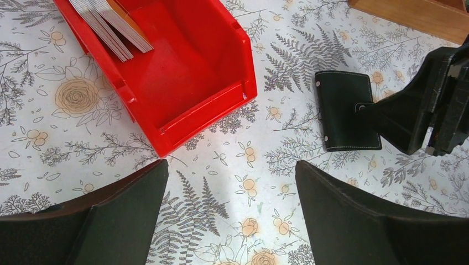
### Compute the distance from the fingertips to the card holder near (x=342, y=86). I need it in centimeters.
The card holder near (x=342, y=86) is 22.2 cm away.

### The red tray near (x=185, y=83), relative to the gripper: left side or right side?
Left.

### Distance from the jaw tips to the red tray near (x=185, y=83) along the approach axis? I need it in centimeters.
About 13.6 cm, forward only.

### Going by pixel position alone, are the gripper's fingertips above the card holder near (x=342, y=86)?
No.

